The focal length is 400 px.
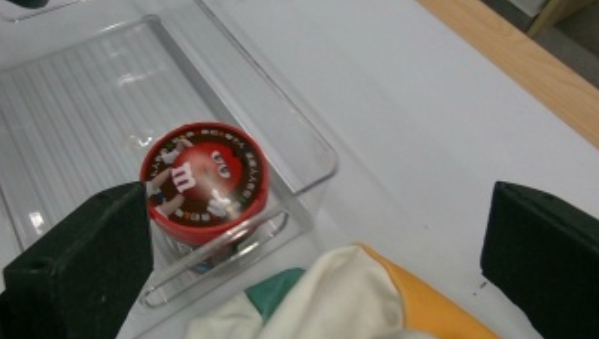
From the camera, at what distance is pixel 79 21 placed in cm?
35.3

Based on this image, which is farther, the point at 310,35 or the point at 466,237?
the point at 310,35

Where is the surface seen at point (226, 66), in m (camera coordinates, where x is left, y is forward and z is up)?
(0.064, 0.343, 0.089)

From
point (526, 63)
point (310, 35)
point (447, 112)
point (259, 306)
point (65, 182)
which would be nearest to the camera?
point (259, 306)

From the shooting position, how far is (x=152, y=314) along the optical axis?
0.763ft

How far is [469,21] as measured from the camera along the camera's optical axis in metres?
0.44

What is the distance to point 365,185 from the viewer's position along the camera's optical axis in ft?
0.97

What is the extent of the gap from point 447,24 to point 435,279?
29.4 cm

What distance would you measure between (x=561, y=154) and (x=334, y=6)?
245 millimetres

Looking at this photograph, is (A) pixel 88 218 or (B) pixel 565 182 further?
(B) pixel 565 182

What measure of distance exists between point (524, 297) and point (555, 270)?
12 mm

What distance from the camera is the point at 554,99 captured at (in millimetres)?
395

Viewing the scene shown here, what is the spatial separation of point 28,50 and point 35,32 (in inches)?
0.90

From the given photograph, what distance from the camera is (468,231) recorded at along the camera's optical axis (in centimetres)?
28.7

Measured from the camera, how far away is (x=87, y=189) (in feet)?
0.88

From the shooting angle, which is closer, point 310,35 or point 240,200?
point 240,200

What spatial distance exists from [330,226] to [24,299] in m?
0.23

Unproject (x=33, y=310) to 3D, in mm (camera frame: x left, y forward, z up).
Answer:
(41, 59, -22)

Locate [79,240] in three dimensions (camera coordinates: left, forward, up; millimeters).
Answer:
(37, 66, -12)

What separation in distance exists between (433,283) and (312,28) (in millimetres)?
252

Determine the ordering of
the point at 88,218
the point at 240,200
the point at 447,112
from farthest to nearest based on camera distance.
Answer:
the point at 447,112, the point at 240,200, the point at 88,218

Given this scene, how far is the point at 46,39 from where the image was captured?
1.103 ft

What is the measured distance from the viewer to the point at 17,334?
0.195 feet
